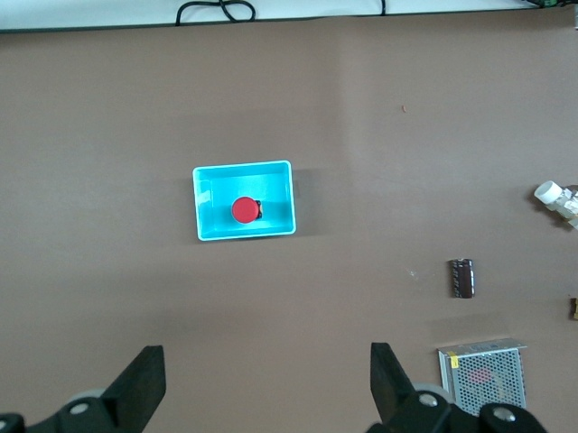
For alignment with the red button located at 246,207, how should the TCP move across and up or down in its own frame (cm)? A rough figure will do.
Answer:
left 6 cm; up 5 cm
